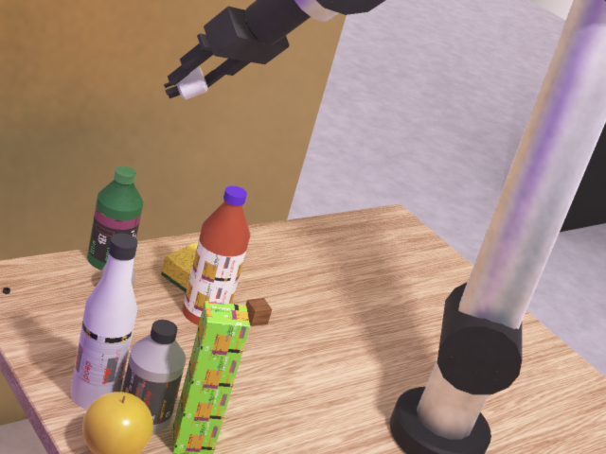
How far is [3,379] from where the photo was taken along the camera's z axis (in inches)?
76.30

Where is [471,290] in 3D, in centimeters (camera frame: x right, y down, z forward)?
(20.2, 7.7, 115.5)

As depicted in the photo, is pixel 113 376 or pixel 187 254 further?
pixel 187 254

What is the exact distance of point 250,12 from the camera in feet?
3.370

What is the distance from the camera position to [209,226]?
129.9 centimetres

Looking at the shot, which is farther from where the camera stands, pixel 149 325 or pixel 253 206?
pixel 253 206

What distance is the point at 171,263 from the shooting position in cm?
142.0

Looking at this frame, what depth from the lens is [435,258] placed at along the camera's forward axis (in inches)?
66.80

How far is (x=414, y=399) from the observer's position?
128.8 cm

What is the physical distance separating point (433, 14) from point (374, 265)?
4.021m

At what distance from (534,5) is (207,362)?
5560 mm

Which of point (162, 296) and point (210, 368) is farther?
point (162, 296)

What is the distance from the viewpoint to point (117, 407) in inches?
42.52

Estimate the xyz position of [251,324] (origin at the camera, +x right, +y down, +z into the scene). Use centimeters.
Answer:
(-7.5, 14.2, 139.1)

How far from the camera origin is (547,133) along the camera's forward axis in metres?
1.030

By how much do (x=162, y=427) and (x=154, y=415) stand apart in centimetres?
2.9

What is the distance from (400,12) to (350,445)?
431.1 centimetres
